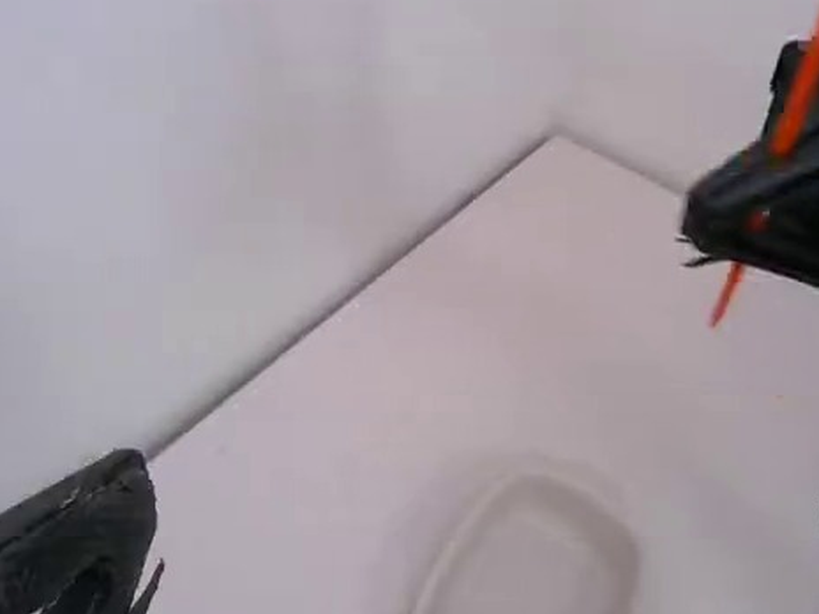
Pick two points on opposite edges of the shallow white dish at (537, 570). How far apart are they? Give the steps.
Physical span ≈ 16.6 cm
Edge pixels: (436, 561), (638, 561)
Span in the image = 638 - 436 = 202 px
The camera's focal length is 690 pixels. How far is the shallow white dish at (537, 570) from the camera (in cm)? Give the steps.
Depth = focal length · physical span / span in the image = 690 · 16.6 / 202 = 56.7 cm
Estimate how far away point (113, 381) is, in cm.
52.5
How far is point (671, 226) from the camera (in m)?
0.96
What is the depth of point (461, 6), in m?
0.70
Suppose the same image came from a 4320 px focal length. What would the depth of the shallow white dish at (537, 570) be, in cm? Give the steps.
Depth = focal length · physical span / span in the image = 4320 · 16.6 / 202 = 355.0 cm
